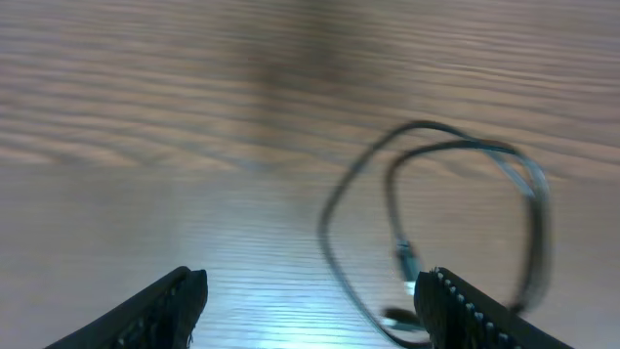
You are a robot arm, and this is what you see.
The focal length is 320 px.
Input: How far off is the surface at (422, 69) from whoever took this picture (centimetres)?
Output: 26.0 centimetres.
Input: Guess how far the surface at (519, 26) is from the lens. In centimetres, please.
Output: 26.8 centimetres.
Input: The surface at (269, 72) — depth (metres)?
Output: 0.250 metres.
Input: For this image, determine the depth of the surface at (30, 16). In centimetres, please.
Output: 23.8 centimetres.
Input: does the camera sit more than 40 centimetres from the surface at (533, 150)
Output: No.
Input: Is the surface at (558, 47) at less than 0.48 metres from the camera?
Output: Yes.
